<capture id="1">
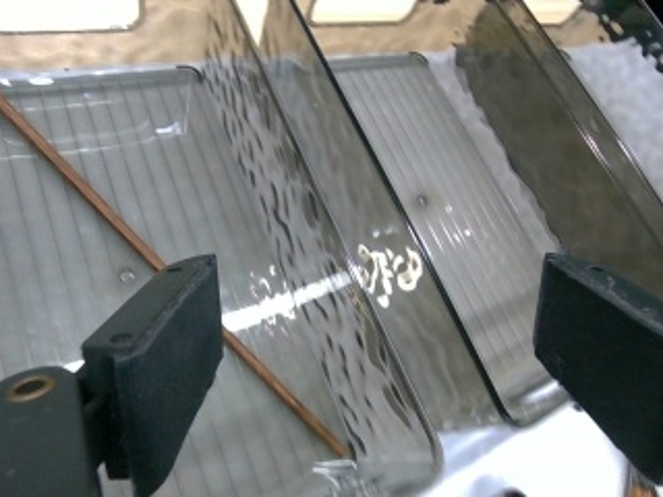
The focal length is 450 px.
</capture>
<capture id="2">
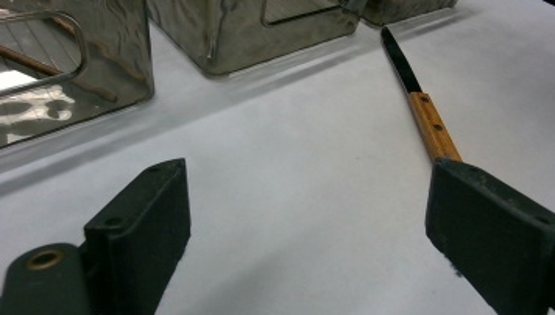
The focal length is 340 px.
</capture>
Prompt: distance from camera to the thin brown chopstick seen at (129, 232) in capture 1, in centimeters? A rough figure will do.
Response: 23

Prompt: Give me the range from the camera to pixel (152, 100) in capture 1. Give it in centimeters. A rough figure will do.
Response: 27

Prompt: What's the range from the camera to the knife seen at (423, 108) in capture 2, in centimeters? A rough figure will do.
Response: 22

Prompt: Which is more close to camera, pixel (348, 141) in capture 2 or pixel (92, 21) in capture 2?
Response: pixel (92, 21) in capture 2

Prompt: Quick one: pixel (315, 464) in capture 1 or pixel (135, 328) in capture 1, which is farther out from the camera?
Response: pixel (315, 464) in capture 1

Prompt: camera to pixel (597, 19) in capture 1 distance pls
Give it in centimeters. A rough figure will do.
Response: 40

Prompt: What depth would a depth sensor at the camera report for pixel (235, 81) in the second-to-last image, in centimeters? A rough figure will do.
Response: 24

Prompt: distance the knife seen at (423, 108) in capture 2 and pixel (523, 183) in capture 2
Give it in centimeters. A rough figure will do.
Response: 8

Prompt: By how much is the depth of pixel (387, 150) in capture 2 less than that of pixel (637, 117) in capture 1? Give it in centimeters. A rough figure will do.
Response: 19

